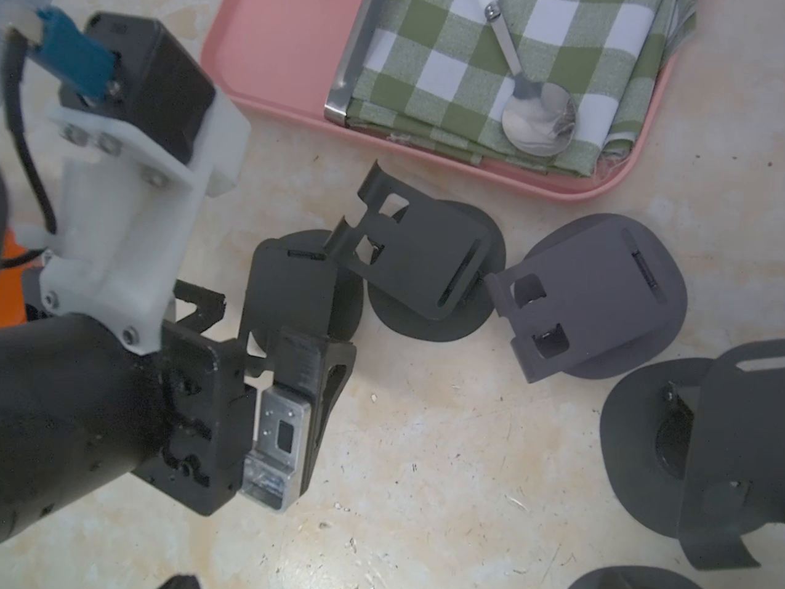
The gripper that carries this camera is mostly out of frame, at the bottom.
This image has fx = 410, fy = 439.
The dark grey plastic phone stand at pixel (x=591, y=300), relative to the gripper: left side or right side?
Right.
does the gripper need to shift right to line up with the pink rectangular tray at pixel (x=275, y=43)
No.
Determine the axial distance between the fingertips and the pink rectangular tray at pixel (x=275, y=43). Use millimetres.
302 millimetres.
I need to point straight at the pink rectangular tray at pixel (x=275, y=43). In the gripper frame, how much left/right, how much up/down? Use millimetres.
Left by 95 millimetres and up by 138 millimetres.
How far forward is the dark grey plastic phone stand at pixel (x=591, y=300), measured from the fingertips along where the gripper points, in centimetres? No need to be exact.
14 centimetres.
